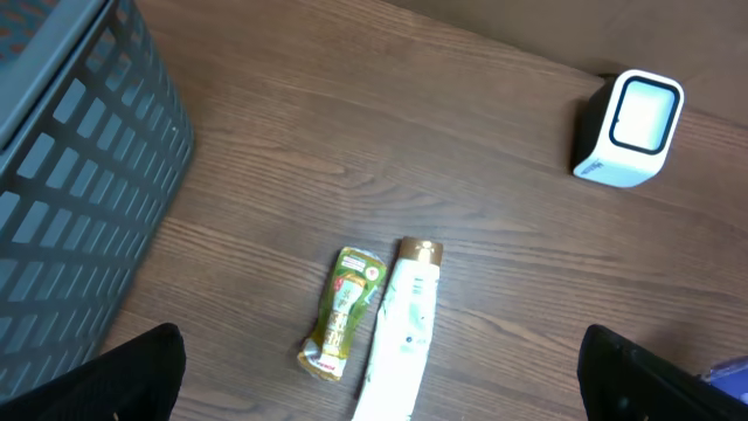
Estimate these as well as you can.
Does the TCP fall short of the grey slatted basket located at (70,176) after 20 centimetres along its heading? -> Nope.
Tell me how much farther the gripper must advance to line up with the white tube. A rough figure will do. Say it as you would aloud. -> Twenty-four centimetres.
Horizontal alignment with the white tube requires moving which way, left or right? -> Right.
Is the green sachet within a radius of 70 centimetres around the gripper fingertips? -> Yep.
